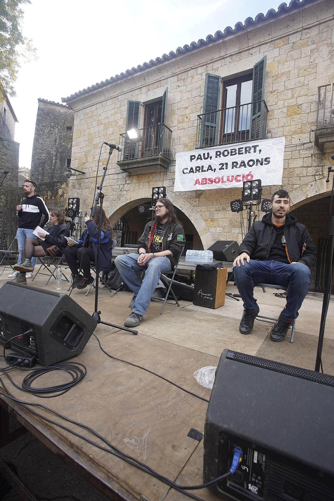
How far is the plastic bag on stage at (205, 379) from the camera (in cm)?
135.6
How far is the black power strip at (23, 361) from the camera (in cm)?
136.7
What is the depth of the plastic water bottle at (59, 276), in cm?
385.9
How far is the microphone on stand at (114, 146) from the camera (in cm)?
243.4
